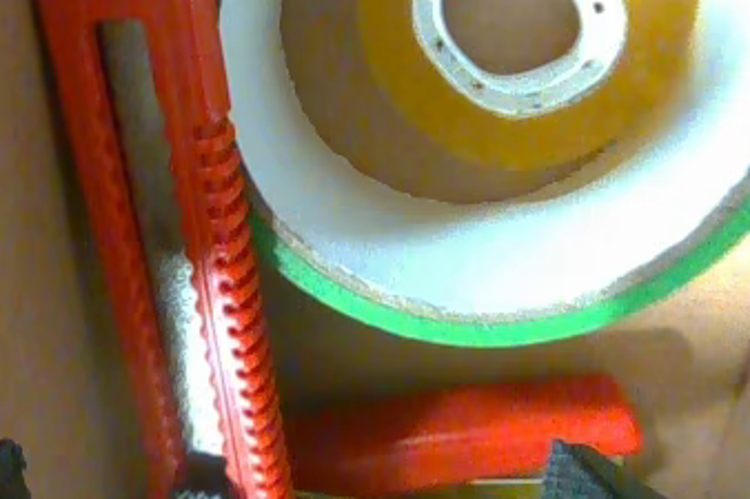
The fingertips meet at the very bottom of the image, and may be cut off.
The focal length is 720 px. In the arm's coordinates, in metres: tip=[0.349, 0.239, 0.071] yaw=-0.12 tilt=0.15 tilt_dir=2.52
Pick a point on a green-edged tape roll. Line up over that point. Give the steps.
Green-edged tape roll: pixel (278, 100)
Where the gripper would land: (333, 267)
Gap right in the picture ≈ -0.011 m
Gap up in the picture ≈ 0.038 m
Picture right, in the arm's axes = (cos(yaw), sin(yaw)) = (cos(-0.12), sin(-0.12)) = (0.993, -0.120)
Picture up, in the arm's axes = (-sin(yaw), cos(yaw)) = (0.120, 0.993)
Move = gap right × picture right + gap up × picture up = -0.011 × (0.993, -0.120) + 0.038 × (0.120, 0.993) = (-0.006, 0.039) m
Goal = tip + move = (0.349, 0.239) + (-0.006, 0.039) = (0.343, 0.278) m
Length of the move = √((-0.006)² + 0.039²) = 0.039 m
Lined up before the move (within 0.02 m)? 0.039 ≥ 0.02, so no
